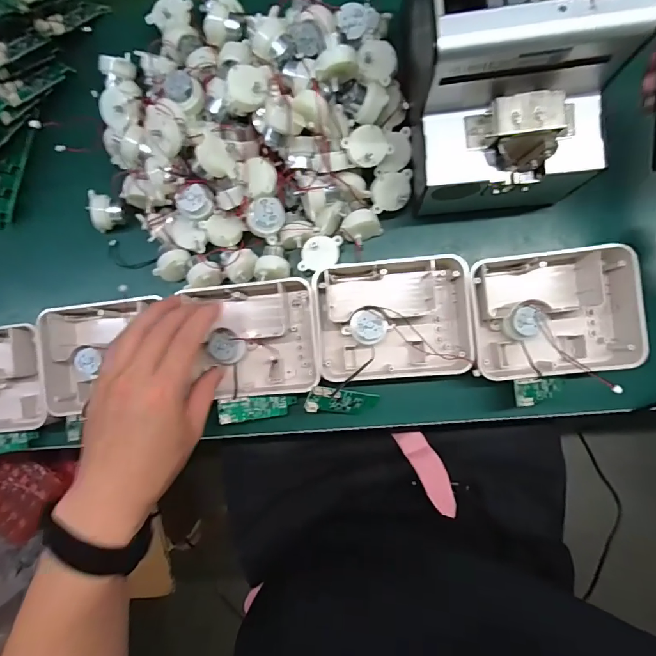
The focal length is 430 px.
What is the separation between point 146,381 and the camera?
0.293 metres

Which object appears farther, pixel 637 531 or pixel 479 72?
pixel 637 531

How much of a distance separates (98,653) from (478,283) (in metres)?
0.388

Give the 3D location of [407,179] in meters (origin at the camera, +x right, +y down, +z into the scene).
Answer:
(0.069, -0.129, 0.378)

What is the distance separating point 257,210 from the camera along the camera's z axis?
0.359 meters

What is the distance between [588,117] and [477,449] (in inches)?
12.70

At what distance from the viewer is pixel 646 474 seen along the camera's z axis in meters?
1.124

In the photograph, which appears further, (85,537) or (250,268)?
(250,268)

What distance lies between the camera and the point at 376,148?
0.353m

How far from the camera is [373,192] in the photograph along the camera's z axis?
0.381 metres

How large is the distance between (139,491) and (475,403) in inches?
11.24

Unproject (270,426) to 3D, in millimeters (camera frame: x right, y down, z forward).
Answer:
(-53, 91, 393)

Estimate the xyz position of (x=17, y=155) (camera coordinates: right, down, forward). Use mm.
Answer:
(-310, -172, 416)

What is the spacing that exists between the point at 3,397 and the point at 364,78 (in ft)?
1.505

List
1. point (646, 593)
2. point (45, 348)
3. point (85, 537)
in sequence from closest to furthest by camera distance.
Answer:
point (85, 537)
point (45, 348)
point (646, 593)

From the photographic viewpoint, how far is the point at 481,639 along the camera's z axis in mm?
314

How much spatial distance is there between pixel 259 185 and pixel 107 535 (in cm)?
28.4

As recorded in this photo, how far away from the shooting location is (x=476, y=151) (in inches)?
12.60

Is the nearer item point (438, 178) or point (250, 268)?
point (438, 178)

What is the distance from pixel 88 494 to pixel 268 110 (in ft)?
1.001

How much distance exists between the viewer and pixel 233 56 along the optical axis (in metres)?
0.362

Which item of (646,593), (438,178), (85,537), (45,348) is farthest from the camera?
(646,593)

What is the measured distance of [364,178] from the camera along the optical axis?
385 millimetres
